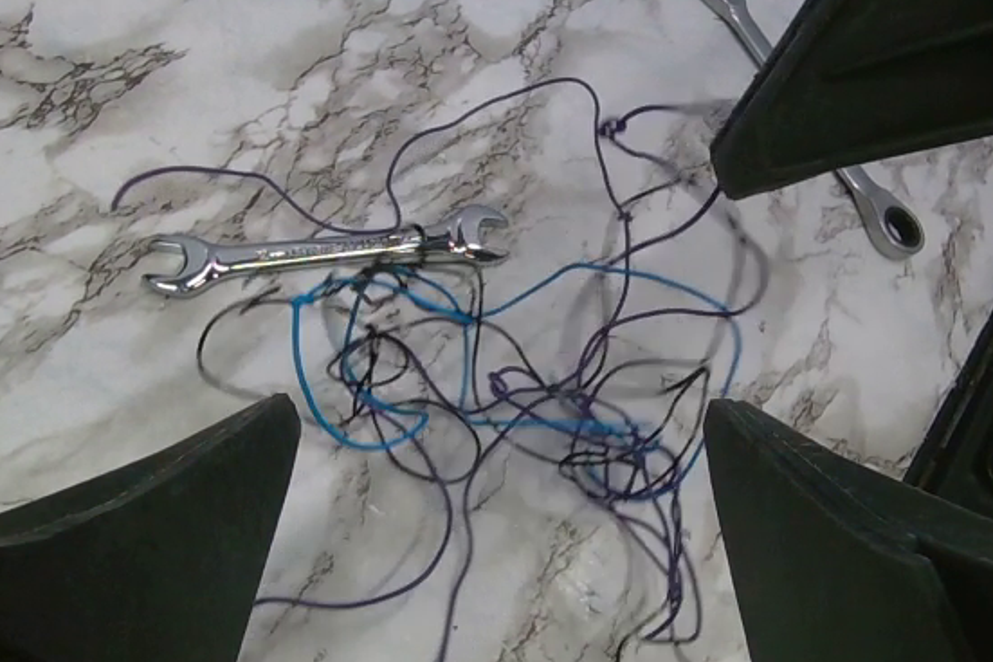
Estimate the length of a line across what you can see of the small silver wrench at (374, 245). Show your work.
Actual size ~ 12.2 cm
Edges: (183, 265), (481, 235)
Apparent size = sqrt((481 - 183)**2 + (265 - 235)**2) = 300 px
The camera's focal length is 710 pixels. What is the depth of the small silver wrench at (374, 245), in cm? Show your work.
Depth = focal length * actual size / apparent size = 710 * 12.2 / 300 = 28.9 cm
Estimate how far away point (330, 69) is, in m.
0.33
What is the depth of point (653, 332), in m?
0.34
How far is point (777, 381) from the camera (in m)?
0.36
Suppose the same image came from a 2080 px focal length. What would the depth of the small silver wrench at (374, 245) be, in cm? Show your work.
Depth = focal length * actual size / apparent size = 2080 * 12.2 / 300 = 84.6 cm
